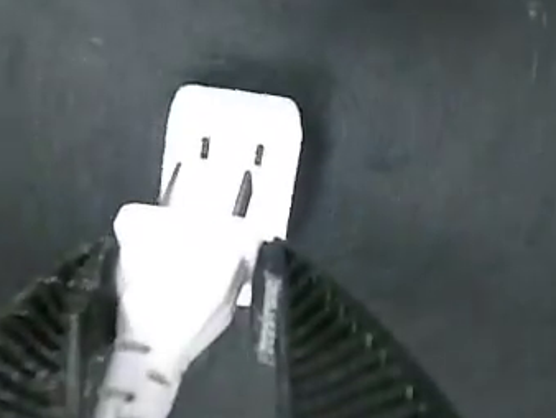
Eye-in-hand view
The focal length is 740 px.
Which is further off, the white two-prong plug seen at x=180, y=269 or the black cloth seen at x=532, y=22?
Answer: Looking at the white two-prong plug seen at x=180, y=269 and the black cloth seen at x=532, y=22, the one further back is the black cloth.
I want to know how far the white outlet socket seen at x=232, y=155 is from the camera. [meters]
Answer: From the lens, the white outlet socket seen at x=232, y=155 is about 0.158 meters away.
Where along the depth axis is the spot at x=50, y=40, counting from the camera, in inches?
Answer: The spot at x=50, y=40 is at a depth of 6.7 inches.
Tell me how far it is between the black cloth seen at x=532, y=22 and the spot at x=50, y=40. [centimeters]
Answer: The black cloth seen at x=532, y=22 and the spot at x=50, y=40 sit about 10.9 centimeters from each other.
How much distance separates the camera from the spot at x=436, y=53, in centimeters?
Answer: The camera sees the spot at x=436, y=53 at a depth of 17.2 centimeters.
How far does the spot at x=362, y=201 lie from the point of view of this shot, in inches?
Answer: The spot at x=362, y=201 is at a depth of 7.5 inches.
